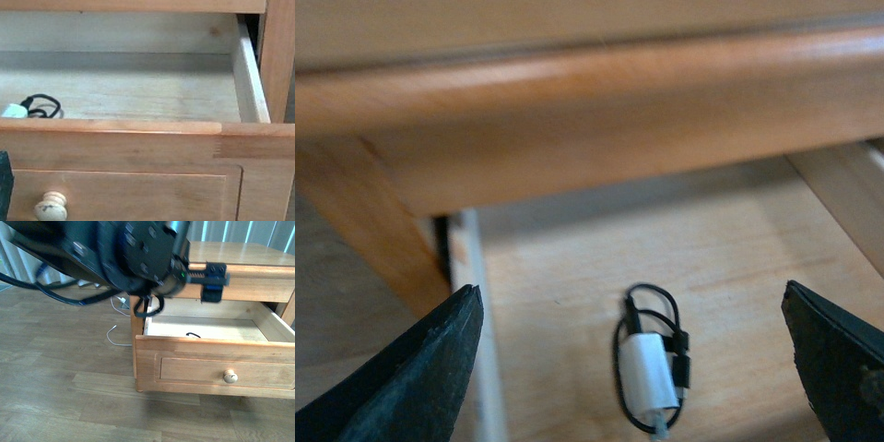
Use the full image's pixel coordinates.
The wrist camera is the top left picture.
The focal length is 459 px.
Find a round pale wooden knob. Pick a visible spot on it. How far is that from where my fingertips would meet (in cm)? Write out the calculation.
Where the fingertips would meet: pixel (190, 162), depth ≈ 10.0 cm
Round pale wooden knob: pixel (51, 209), depth ≈ 34.3 cm
Forward = object depth - fingertip depth = 34.3 - 10.0 = 24.3 cm
Right of the fingertips ≈ -8.5 cm
Down from the fingertips ≈ 8.9 cm
Straight-line distance = √(forward² + right² + down²) = √(24.3² + (-8.5)² + 8.9²) = 27.2 cm
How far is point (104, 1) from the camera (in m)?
0.471
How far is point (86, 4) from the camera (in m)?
0.475
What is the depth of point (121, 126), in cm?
32.5
